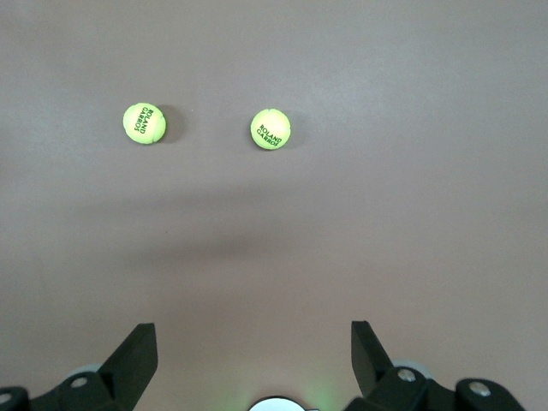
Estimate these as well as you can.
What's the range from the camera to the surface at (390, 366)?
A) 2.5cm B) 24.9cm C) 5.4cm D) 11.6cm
D) 11.6cm
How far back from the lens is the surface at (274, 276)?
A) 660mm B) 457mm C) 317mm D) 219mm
A) 660mm
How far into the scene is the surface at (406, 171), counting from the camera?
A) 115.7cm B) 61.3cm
B) 61.3cm
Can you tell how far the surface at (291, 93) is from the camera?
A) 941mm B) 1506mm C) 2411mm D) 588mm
D) 588mm
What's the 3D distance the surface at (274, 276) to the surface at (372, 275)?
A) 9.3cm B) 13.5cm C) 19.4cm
C) 19.4cm
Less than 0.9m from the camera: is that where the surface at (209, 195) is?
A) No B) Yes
B) Yes
